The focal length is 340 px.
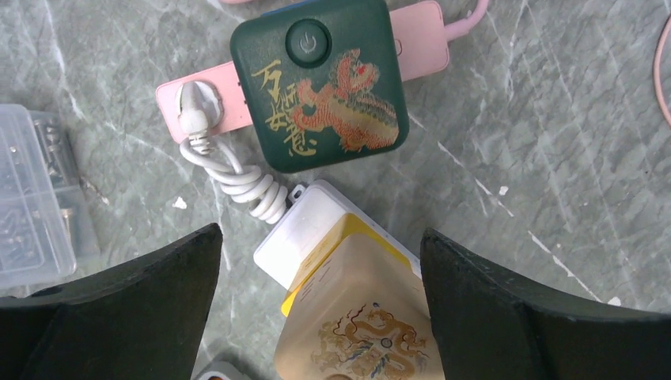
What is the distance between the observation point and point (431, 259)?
127 millimetres

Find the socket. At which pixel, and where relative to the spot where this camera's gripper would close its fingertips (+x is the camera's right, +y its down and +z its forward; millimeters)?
[305, 229], offset (-13, 7, 76)

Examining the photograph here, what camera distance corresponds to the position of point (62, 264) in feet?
0.871

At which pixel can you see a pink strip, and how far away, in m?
(235, 109), 0.238 m

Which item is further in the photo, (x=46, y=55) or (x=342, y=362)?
(x=46, y=55)

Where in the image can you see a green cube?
[320, 79]

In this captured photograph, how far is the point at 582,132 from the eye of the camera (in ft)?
0.805

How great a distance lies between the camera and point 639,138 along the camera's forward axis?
242 mm

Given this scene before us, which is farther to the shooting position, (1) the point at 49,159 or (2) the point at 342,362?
(1) the point at 49,159

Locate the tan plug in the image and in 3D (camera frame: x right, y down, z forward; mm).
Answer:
(364,316), at (11, 47, 128)

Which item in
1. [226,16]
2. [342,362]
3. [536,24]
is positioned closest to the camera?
[342,362]

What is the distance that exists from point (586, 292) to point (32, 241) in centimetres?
43.5

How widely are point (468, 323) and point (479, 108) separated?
0.198 meters

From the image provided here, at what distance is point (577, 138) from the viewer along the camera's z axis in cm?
24.6

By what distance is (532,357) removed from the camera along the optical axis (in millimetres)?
63

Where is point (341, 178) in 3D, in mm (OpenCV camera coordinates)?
(5, -11, 268)

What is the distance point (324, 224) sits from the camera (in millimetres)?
224

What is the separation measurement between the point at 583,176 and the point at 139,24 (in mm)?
358

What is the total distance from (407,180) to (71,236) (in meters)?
0.277

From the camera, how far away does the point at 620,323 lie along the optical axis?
0.044 metres

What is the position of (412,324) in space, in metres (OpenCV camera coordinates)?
(0.029, 0.049, 0.127)
